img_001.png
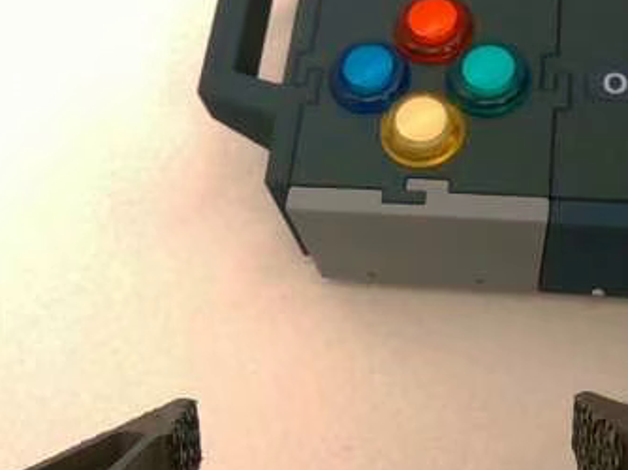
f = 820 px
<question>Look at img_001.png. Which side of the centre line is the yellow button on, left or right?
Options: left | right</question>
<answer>right</answer>
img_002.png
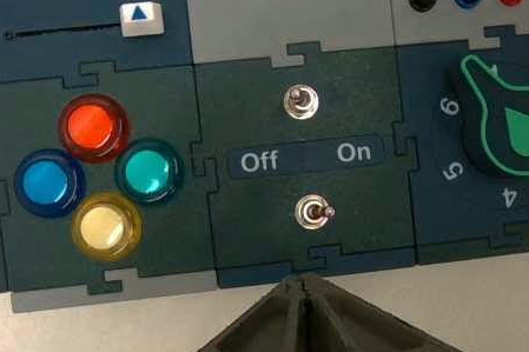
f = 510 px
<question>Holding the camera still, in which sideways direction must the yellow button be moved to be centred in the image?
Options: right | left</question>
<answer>right</answer>
